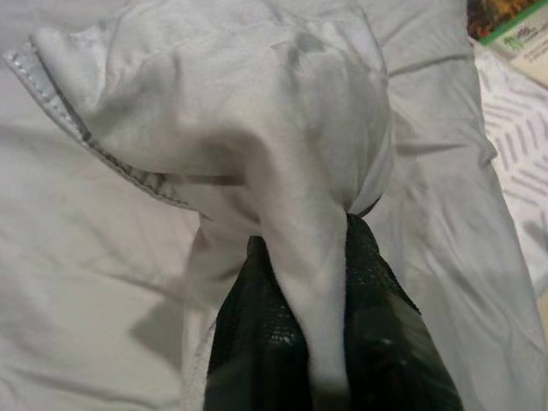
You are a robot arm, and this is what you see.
Q1. What's the distance to the spot at pixel x=38, y=250 from the camera position (centimetres)? Number only.
A1. 23

Q2. Please tell me the depth of the spot at pixel x=298, y=65 as seen from the camera. Measure in centimetres. Number only.
A2. 7

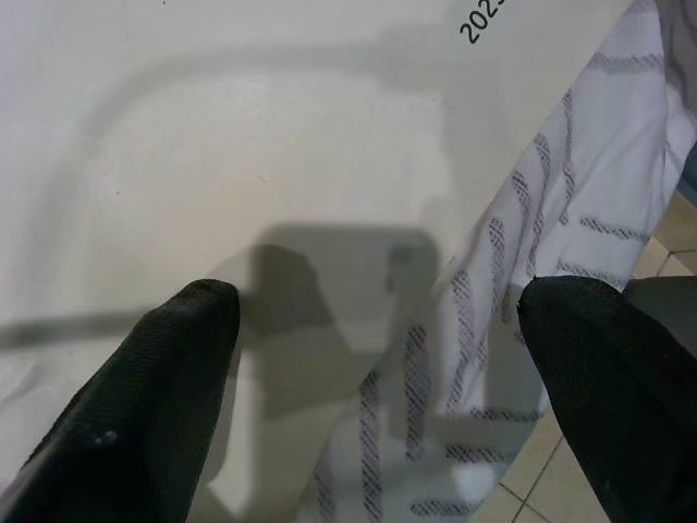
Q3. What's the distance to the spot at pixel x=272, y=120 from the camera position (centimetres)? Number only.
A3. 10

Q4. Please tell me the depth of the spot at pixel x=653, y=388 as seen from the camera. Measure in centimetres. Number only.
A4. 6

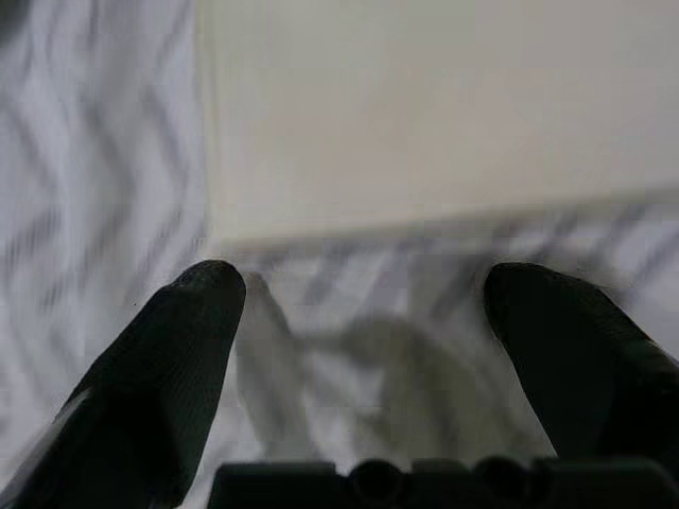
Q5. What's the distance to the spot at pixel x=258, y=368 from the camera position (centimetres)? Number only.
A5. 12

Q6. Please tell me the depth of the spot at pixel x=73, y=68 as seen from the camera. Measure in centimetres. Number only.
A6. 13

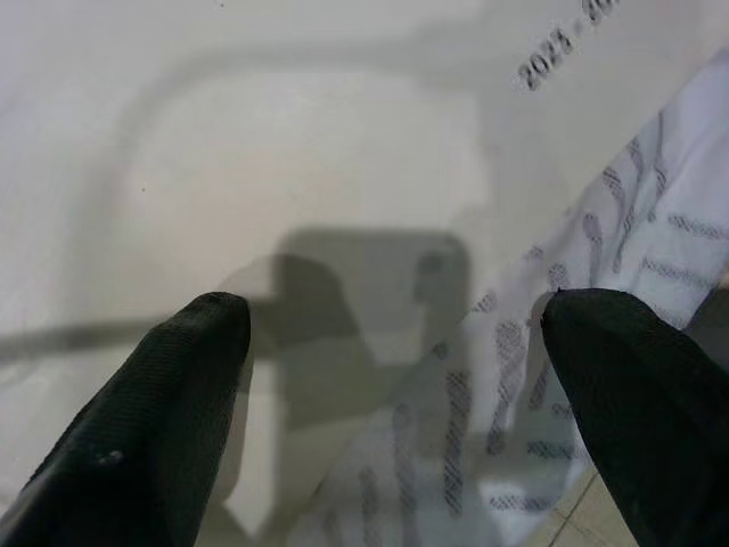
Q7. What's the distance to the spot at pixel x=137, y=132 from the camera position (centimetres)? Number only.
A7. 10

Q8. Please tell me the depth of the spot at pixel x=664, y=262 as seen from the camera. Measure in centimetres. Number only.
A8. 13

